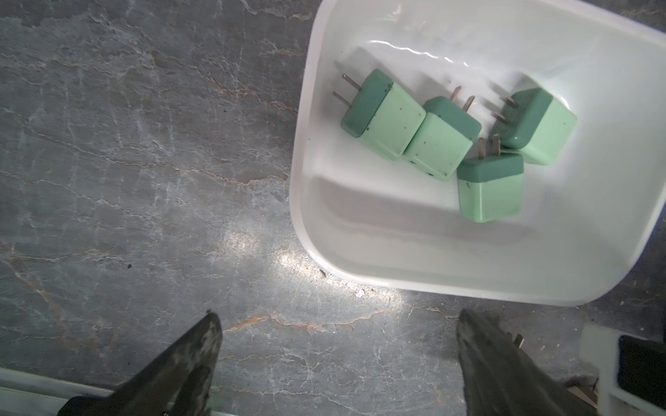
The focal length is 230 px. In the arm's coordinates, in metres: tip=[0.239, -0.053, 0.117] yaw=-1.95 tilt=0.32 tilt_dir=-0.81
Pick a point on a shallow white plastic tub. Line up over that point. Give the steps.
Shallow white plastic tub: at (382, 228)
Spot straight below the gripper: (317, 243)
Offset right in the picture ≈ 0.057 m
Offset up in the picture ≈ 0.011 m
Picture right, in the arm's axes = (cos(yaw), sin(yaw)) = (cos(-1.95), sin(-1.95)) = (-0.370, -0.929)
Picture up, in the arm's axes = (-sin(yaw), cos(yaw)) = (0.929, -0.370)
Move = offset right × picture right + offset up × picture up = 0.057 × (-0.370, -0.929) + 0.011 × (0.929, -0.370) = (-0.011, -0.057) m
New position = tip + move = (0.239, -0.053) + (-0.011, -0.057) = (0.228, -0.110) m
Distance to move = √((-0.011)² + (-0.057)²) = 0.058 m
Lined up before the move (within 0.02 m)? 0.058 ≥ 0.02, so no
